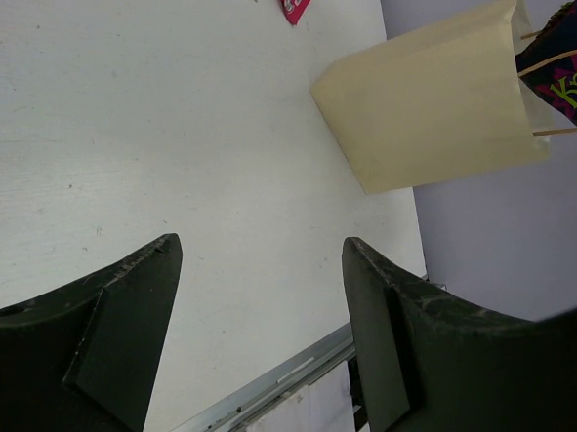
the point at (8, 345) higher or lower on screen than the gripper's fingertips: Lower.
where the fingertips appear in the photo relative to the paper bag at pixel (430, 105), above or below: Below.
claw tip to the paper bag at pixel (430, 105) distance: 16 in.
